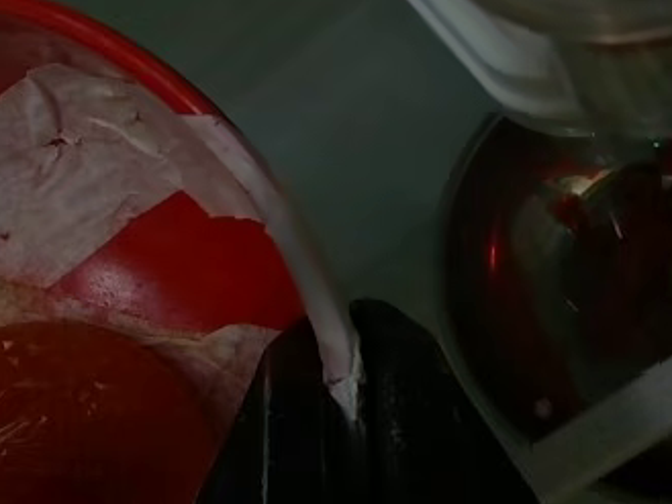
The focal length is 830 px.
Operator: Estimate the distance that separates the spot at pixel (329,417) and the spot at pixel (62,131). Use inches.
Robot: 2.7
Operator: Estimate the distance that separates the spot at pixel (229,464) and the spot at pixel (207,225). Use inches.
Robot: 2.2
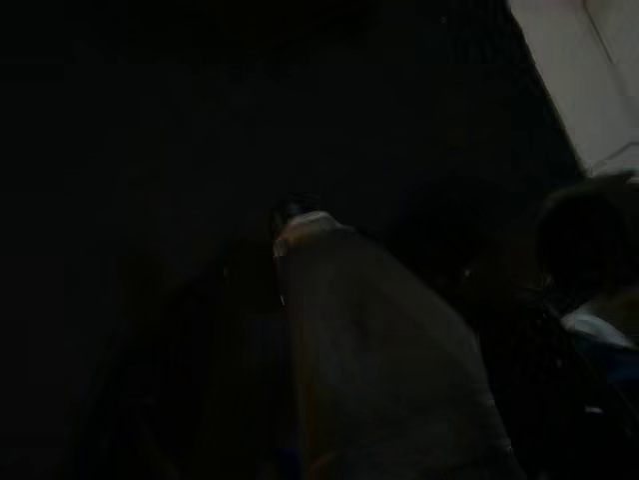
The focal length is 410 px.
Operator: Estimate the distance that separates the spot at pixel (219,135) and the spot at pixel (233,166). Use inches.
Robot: 1.9
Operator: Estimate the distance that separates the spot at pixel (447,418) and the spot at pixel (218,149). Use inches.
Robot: 22.3
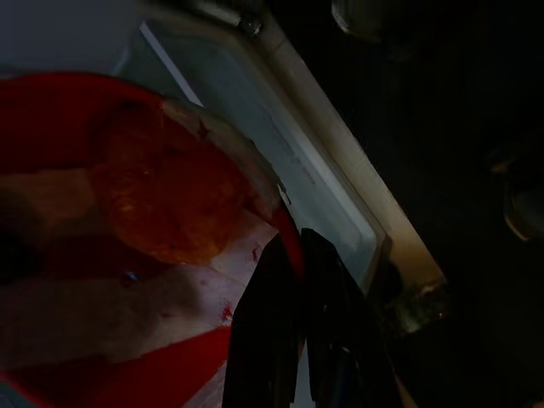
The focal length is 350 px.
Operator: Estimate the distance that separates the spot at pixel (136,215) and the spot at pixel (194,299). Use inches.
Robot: 1.8
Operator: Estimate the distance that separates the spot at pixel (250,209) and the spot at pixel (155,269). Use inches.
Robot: 2.4
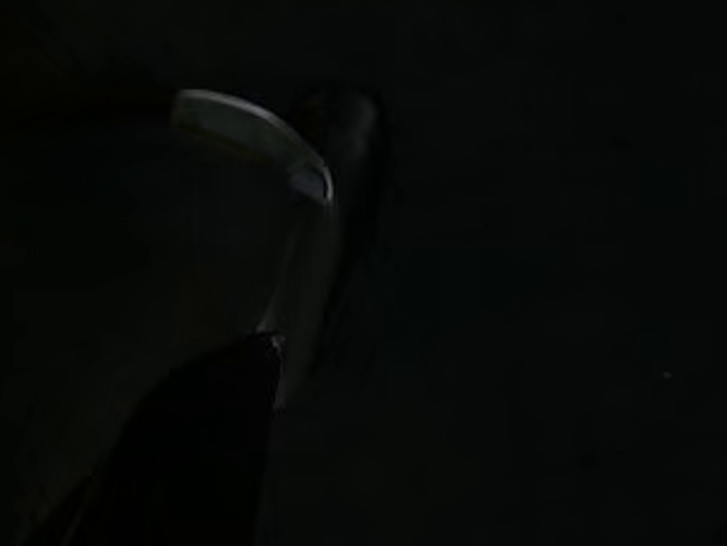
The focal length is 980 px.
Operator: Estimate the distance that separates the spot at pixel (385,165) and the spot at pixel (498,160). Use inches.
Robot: 3.0
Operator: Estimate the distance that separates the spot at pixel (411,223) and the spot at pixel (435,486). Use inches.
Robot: 7.6
